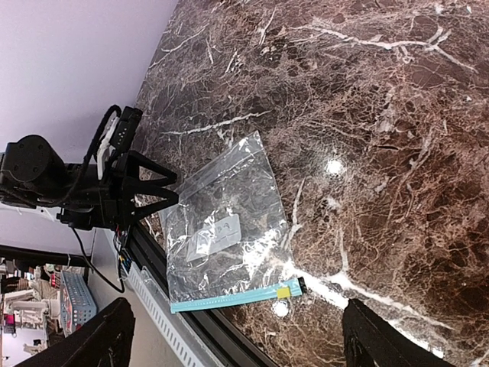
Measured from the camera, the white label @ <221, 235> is 309 mm away.
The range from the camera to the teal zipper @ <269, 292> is 244 mm.
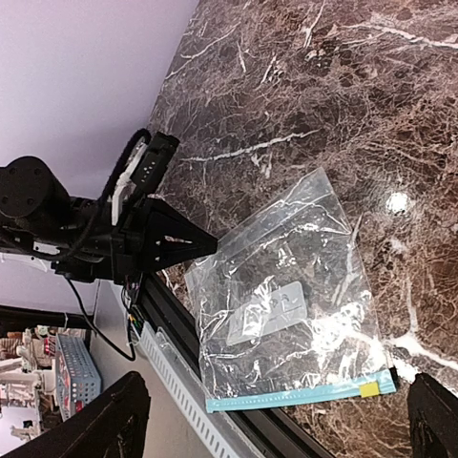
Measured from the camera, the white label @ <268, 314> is 292 mm away.
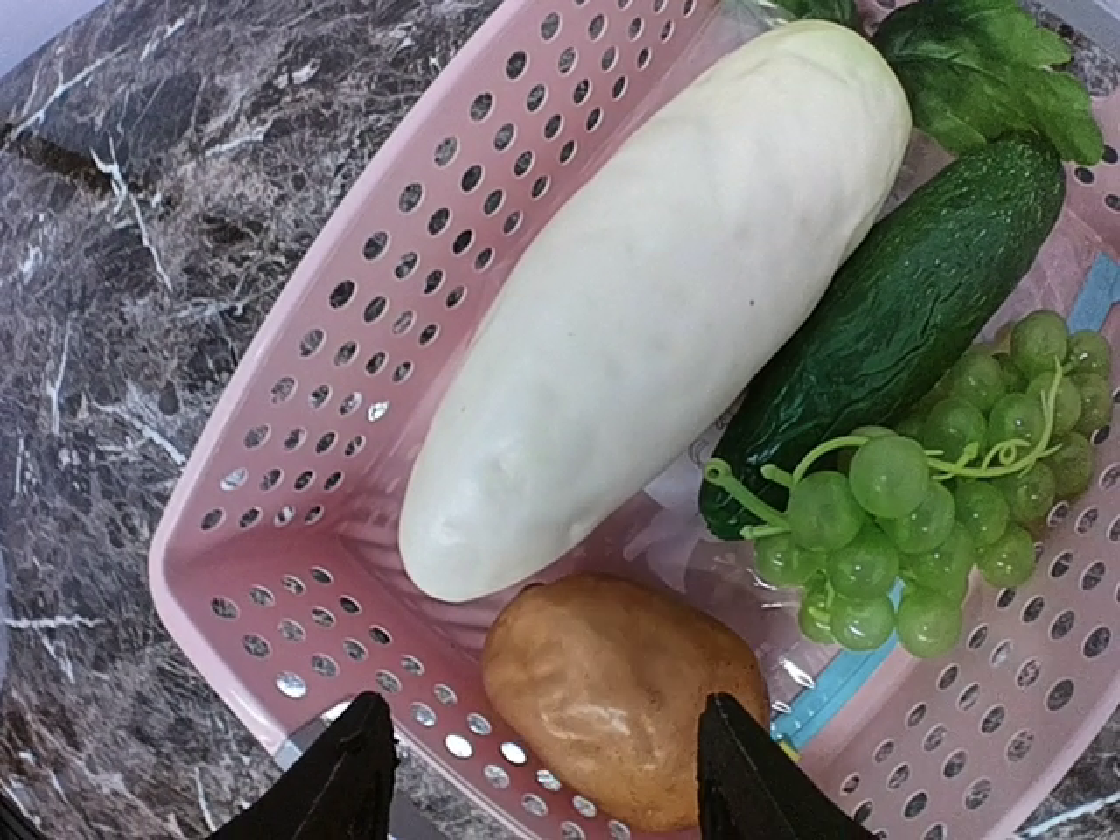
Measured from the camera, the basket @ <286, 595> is 169 mm away.
